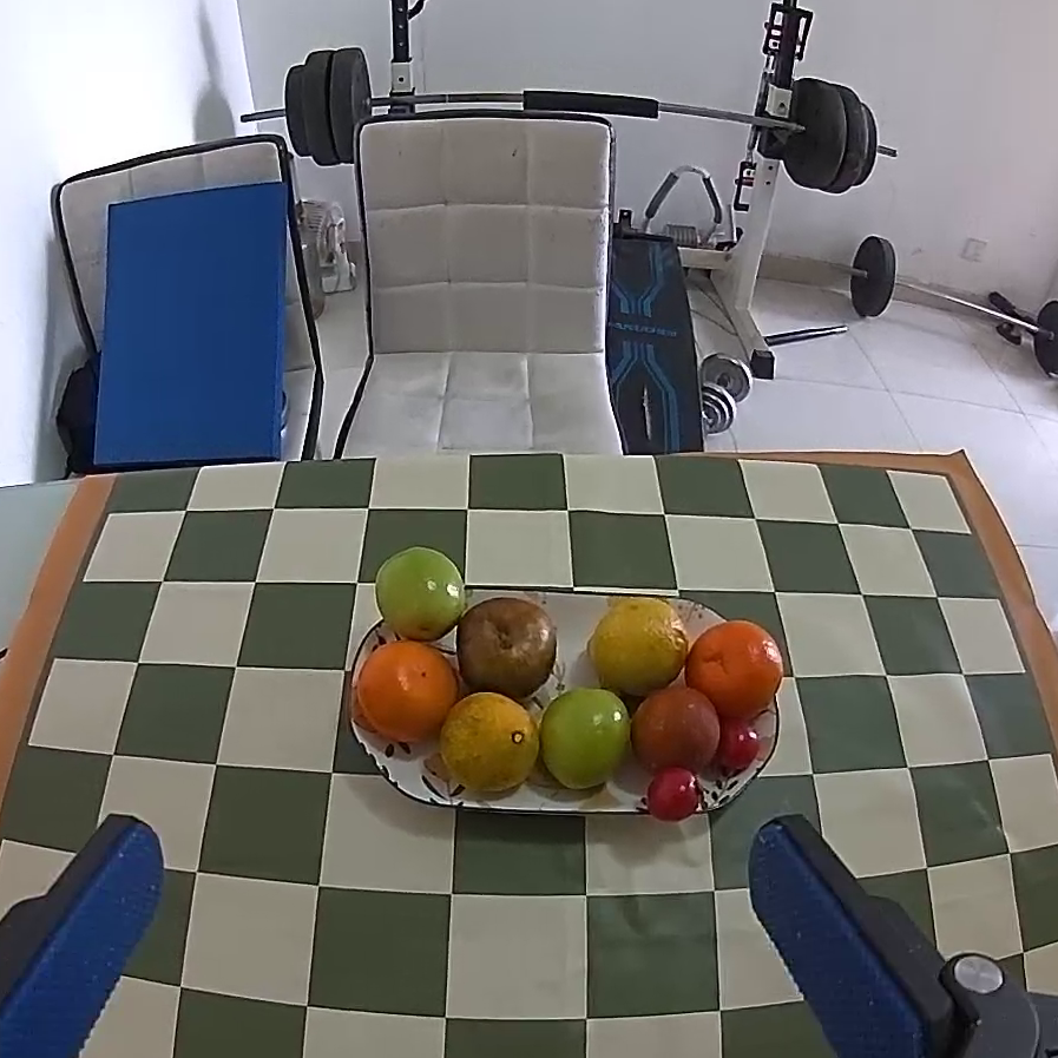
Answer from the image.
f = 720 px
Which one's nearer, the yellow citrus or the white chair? The yellow citrus.
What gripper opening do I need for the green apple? 5.7 centimetres.
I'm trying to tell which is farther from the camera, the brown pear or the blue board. The blue board.
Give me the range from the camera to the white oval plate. 42.5 centimetres.
